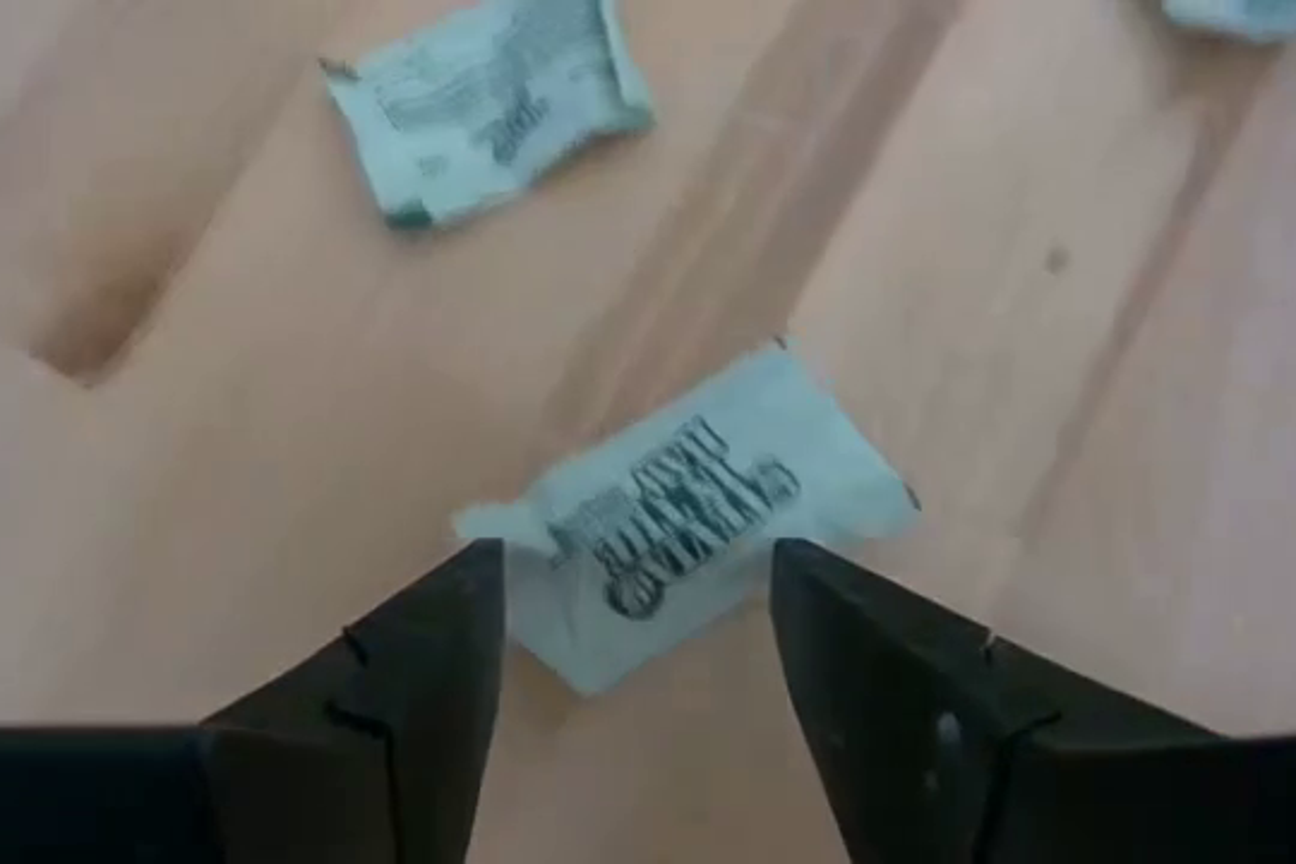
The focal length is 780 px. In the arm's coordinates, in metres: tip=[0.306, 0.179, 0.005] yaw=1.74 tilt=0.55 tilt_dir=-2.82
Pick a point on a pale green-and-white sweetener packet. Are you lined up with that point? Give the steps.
Pale green-and-white sweetener packet: at (690, 522)
Spot straight below the gripper: (637, 570)
Gap right in the picture ≈ 0.008 m
Gap up in the picture ≈ 0.008 m
Picture right, in the arm's axes = (cos(yaw), sin(yaw)) = (cos(1.74), sin(1.74)) = (-0.168, 0.986)
Picture up, in the arm's axes = (-sin(yaw), cos(yaw)) = (-0.986, -0.168)
Move = gap right * picture right + gap up * picture up = 0.008 * (-0.168, 0.986) + 0.008 * (-0.986, -0.168) = (-0.009, 0.007) m
New position = tip + move = (0.306, 0.179) + (-0.009, 0.007) = (0.297, 0.186) m
Length of the move = sqrt((-0.009)^2 + 0.007^2) = 0.011 m
Lined up (within 0.02 m)? 0.011 < 0.02, so yes
